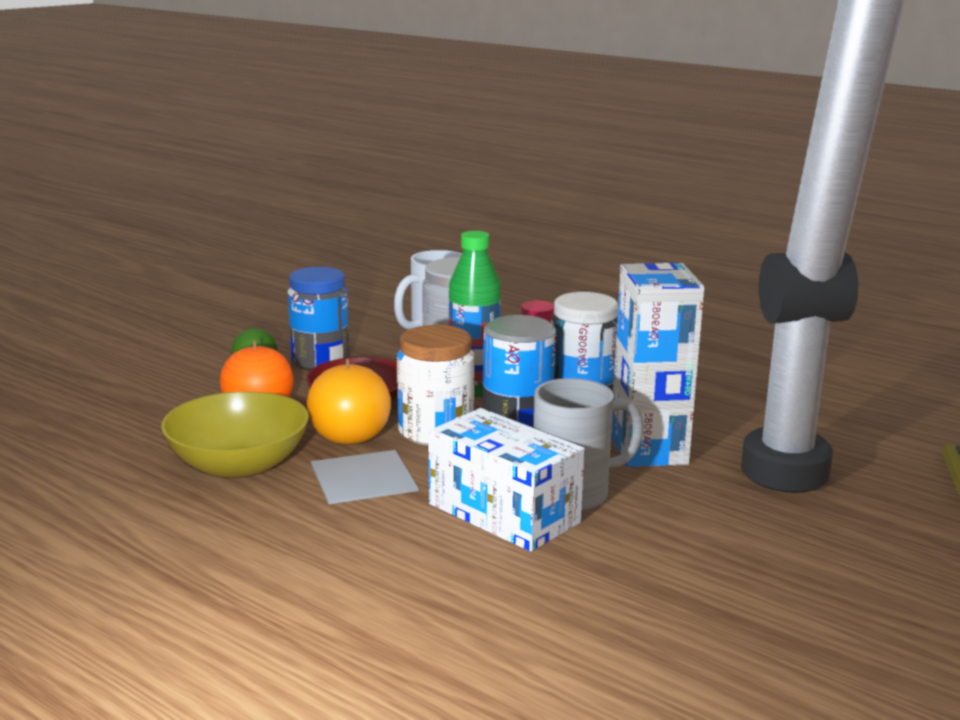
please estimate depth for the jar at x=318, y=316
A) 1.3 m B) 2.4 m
A
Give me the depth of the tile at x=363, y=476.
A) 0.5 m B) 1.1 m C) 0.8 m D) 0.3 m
B
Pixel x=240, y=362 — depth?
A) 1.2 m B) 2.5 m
A
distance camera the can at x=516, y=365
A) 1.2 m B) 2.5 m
A
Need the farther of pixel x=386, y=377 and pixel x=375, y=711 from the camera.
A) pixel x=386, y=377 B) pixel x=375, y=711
A
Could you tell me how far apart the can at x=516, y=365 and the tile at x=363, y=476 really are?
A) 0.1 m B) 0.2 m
B
